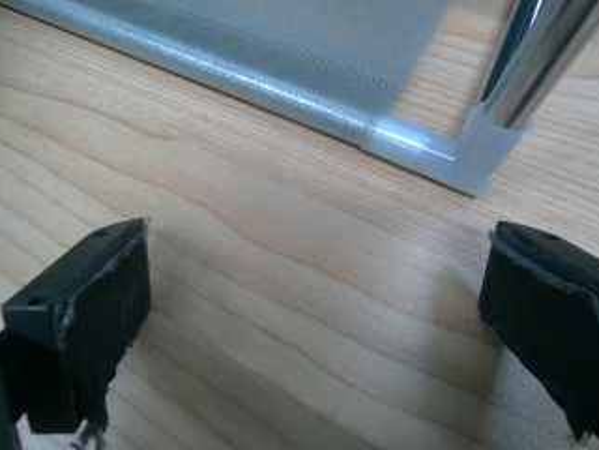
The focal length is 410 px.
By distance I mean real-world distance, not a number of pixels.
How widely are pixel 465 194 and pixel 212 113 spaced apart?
8.1 centimetres

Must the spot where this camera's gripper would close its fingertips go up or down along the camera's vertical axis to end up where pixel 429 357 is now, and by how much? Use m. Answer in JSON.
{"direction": "down", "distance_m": 0.025}

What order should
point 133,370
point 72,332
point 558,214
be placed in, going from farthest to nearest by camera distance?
1. point 558,214
2. point 133,370
3. point 72,332

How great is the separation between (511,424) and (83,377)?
89 millimetres

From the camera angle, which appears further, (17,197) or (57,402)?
(17,197)

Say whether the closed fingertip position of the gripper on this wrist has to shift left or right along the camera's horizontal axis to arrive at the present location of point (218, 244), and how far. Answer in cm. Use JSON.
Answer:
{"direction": "left", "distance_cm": 2.4}

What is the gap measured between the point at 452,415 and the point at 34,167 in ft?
0.432

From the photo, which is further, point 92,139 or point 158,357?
point 92,139

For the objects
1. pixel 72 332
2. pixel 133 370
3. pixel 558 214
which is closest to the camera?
pixel 72 332

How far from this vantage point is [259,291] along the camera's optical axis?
4.10 inches

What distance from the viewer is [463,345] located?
0.330ft

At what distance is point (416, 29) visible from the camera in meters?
0.150

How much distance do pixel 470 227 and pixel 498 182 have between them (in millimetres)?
19

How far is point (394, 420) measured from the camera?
92 millimetres

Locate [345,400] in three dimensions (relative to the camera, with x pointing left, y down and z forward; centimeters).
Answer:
(-1.0, 4.0, 9.4)

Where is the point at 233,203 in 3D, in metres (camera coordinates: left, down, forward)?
(0.019, -0.006, 0.115)

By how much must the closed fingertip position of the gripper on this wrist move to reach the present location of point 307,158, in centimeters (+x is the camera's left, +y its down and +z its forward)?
(-0.1, -2.7, 1.1)

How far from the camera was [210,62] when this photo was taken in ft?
0.432

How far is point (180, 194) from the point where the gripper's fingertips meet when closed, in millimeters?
40

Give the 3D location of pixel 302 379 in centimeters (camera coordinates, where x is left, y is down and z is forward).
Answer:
(-0.1, 3.6, 9.5)

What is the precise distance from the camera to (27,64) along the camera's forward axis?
0.137m

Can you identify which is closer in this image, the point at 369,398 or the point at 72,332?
the point at 72,332

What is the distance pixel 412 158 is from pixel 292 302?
5.3 cm

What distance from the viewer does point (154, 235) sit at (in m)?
0.110

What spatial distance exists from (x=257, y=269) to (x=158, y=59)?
8.2 cm

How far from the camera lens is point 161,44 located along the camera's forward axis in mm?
135

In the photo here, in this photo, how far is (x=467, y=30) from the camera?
5.99 inches
